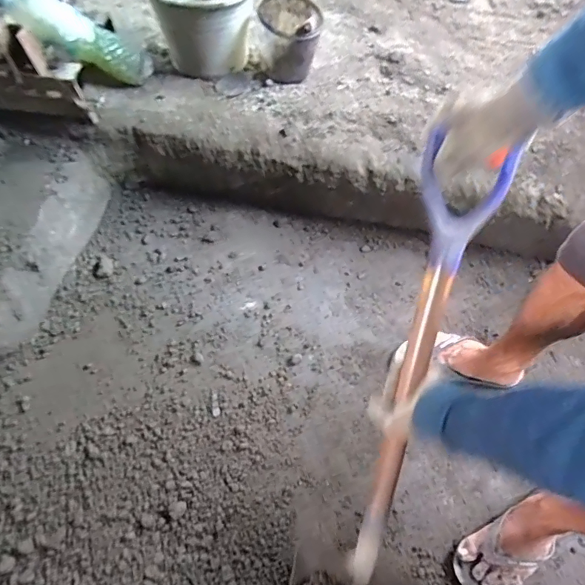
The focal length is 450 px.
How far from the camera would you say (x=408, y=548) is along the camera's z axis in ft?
2.655

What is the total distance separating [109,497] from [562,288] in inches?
33.31

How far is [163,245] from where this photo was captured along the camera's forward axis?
1093 millimetres

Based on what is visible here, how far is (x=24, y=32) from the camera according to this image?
0.864m

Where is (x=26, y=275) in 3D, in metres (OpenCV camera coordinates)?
(-0.537, -0.032, 0.942)

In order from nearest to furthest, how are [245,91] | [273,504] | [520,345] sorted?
[520,345] < [273,504] < [245,91]

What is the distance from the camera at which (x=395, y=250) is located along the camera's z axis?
1088 mm

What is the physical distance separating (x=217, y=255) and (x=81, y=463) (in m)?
0.519

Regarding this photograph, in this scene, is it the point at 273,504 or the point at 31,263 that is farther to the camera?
the point at 31,263

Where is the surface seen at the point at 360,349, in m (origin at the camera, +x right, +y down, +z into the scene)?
(0.153, 0.129, 0.974)

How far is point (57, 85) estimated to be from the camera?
938 millimetres

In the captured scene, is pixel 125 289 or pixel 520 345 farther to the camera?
pixel 125 289

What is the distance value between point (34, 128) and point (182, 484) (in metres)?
0.816

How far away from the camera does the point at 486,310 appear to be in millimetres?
1003

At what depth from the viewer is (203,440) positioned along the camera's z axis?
0.887 metres

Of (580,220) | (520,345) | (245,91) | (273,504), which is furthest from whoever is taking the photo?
(245,91)

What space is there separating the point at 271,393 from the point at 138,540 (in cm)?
35.7

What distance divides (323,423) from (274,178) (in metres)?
0.564

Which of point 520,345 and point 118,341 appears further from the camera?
point 118,341

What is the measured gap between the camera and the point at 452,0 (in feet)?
4.181

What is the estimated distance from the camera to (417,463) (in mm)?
880

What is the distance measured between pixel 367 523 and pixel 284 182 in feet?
2.365

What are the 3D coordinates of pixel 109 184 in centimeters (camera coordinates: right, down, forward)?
(-43.4, -25.6, 111.2)
